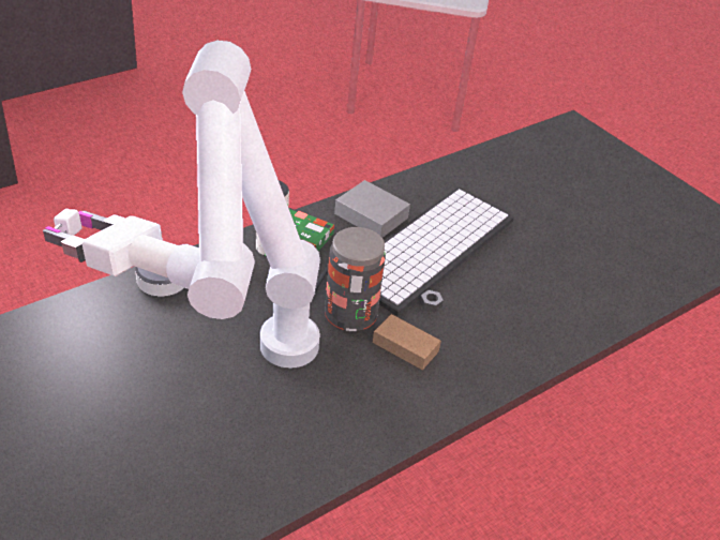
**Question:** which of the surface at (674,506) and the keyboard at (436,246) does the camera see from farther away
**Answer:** surface at (674,506)

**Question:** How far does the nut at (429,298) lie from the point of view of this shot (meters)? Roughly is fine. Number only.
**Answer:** 1.5

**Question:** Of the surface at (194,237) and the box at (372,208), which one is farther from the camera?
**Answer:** surface at (194,237)

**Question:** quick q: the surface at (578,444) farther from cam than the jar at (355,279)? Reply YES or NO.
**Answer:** YES

